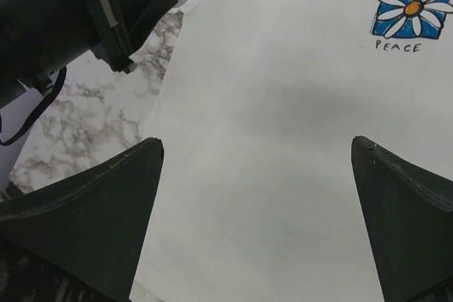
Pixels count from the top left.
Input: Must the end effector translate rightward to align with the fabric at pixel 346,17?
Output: yep
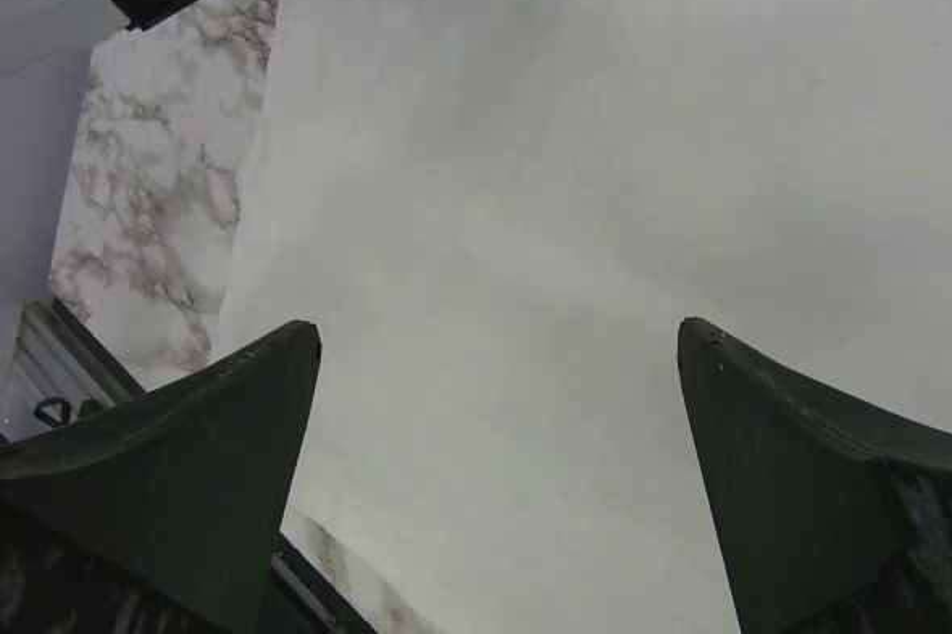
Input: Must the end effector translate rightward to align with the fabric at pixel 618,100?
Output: yep
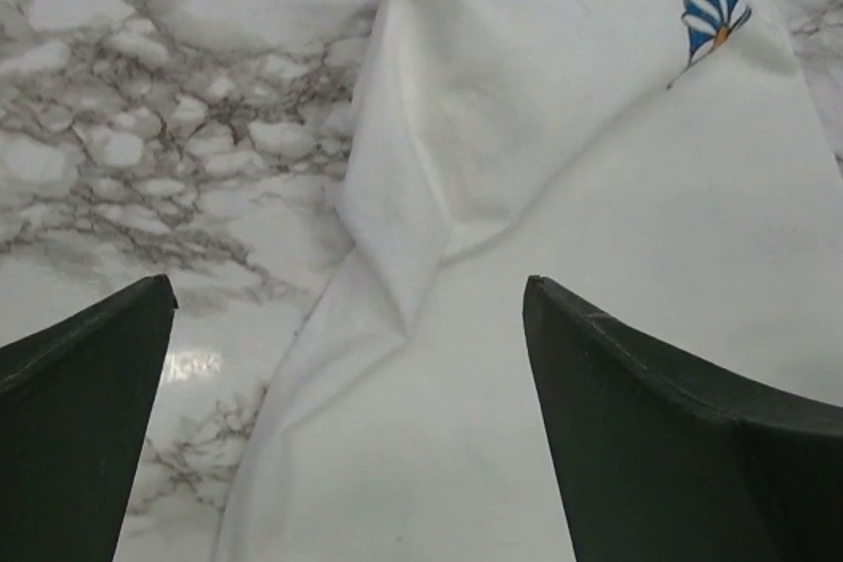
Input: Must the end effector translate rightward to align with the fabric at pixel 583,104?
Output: yep
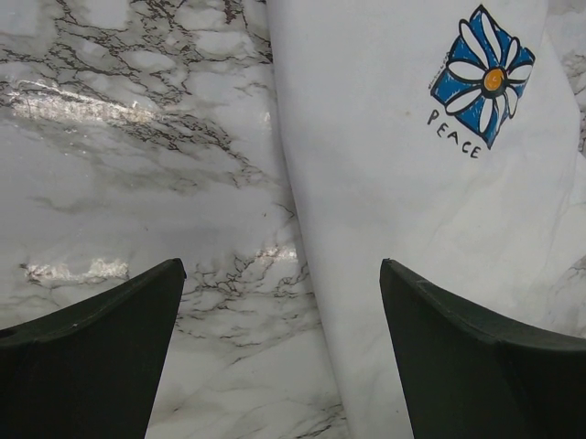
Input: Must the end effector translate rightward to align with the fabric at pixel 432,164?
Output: yep
